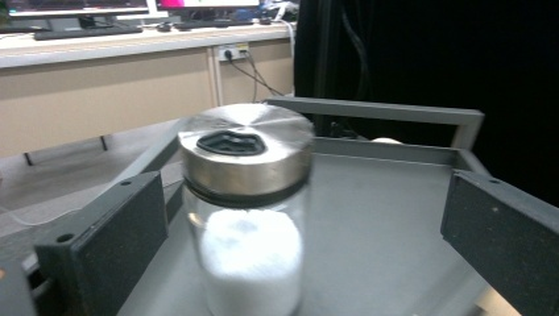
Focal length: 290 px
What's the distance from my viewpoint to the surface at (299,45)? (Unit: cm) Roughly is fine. 127 centimetres from the camera.
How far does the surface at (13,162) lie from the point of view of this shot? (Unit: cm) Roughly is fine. The surface at (13,162) sits about 170 centimetres away.
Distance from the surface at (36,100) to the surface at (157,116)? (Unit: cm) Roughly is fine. Somewhere around 49 centimetres.
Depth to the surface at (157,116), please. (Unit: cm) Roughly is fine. 149 centimetres.
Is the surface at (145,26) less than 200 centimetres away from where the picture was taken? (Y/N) Y
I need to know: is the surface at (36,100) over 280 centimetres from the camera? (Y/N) N
